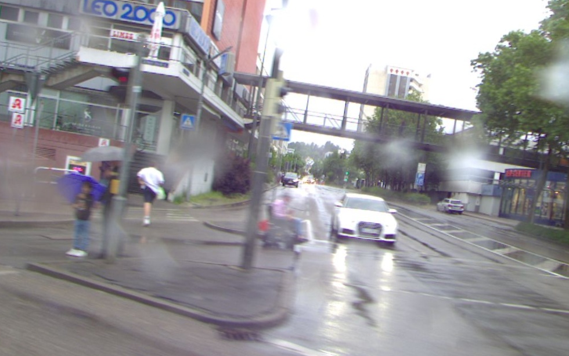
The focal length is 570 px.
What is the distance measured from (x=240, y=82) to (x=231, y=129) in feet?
14.3

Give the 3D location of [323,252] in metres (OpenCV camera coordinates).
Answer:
(1.00, 1.79, 14.08)

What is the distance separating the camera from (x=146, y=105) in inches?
1300

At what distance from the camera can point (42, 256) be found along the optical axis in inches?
386

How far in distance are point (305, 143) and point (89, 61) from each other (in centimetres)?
1268

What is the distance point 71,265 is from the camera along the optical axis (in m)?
8.61

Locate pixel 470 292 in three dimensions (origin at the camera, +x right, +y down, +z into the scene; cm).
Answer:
(349, 207, 1040)

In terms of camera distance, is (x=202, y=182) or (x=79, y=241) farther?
(x=202, y=182)

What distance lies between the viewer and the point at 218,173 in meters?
33.3

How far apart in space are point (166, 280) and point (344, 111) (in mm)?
42732

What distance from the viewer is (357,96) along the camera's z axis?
46.8m

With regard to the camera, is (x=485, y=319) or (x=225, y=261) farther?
(x=225, y=261)

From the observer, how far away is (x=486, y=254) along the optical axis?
61.1 ft

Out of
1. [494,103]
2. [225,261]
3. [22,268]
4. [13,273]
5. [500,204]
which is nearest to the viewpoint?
[13,273]

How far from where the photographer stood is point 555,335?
7.43m

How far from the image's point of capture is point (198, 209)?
82.3 ft

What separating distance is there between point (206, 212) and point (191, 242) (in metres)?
10.7

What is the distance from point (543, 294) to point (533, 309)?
1942 mm

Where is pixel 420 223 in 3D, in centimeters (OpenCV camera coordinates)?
(791, 253, 3258)

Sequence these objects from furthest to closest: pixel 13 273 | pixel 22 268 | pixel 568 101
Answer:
1. pixel 568 101
2. pixel 22 268
3. pixel 13 273

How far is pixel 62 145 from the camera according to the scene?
25.3 meters

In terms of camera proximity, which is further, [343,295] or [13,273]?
[343,295]

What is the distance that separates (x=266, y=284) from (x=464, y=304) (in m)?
3.38
